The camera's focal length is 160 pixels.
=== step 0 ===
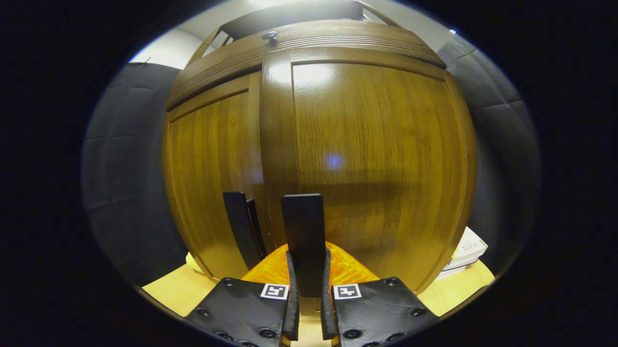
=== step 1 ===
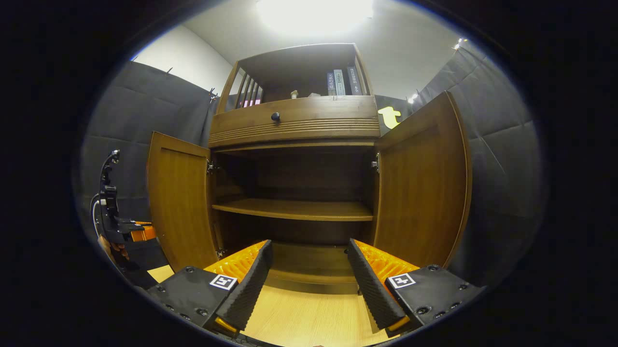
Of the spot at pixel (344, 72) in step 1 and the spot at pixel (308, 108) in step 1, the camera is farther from the spot at pixel (344, 72) in step 1.
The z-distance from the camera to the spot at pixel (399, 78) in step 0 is 0.125 metres.
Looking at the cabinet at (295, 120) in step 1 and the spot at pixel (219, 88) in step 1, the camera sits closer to the cabinet at (295, 120) in step 1.
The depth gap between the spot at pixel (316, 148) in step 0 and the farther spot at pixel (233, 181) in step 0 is 0.044 metres.
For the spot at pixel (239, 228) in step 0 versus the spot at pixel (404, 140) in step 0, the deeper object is the spot at pixel (239, 228) in step 0.
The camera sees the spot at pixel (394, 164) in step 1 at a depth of 0.279 metres.
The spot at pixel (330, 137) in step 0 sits 0.153 metres from the camera.
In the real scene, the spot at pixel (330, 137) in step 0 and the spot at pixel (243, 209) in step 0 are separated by 0.133 metres, point to point.
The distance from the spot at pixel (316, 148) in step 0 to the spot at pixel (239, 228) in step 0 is 0.143 metres.
